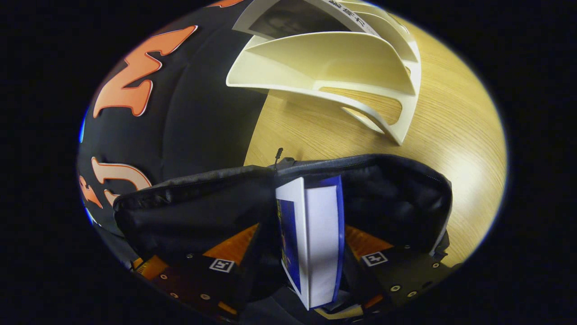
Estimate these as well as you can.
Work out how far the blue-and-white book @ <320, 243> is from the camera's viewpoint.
7.6 centimetres
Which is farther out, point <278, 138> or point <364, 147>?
Point <278, 138>
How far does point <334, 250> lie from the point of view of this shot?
7.7 centimetres
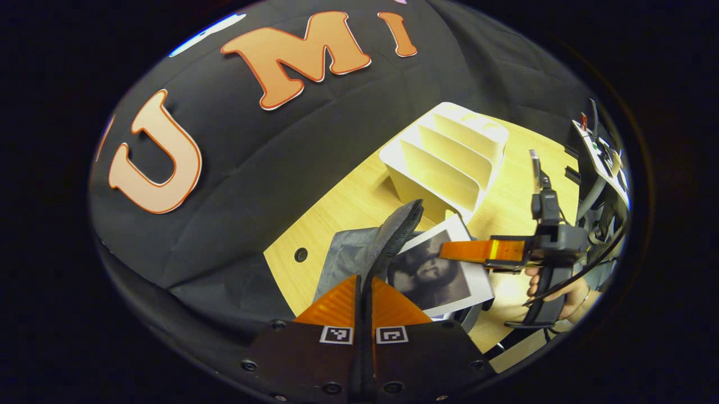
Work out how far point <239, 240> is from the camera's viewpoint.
51.5 centimetres
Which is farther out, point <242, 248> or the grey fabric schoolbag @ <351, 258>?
Point <242, 248>
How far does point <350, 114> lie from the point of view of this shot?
52.0 centimetres
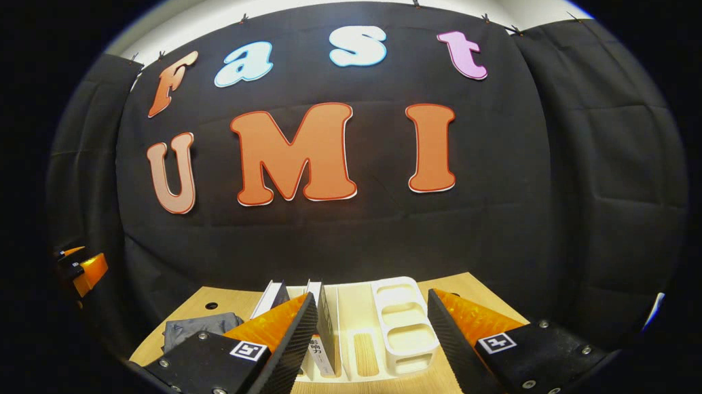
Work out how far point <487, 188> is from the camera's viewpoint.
60.7 centimetres
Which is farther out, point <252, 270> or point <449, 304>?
Point <252, 270>
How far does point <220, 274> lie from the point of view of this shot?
67.4 centimetres
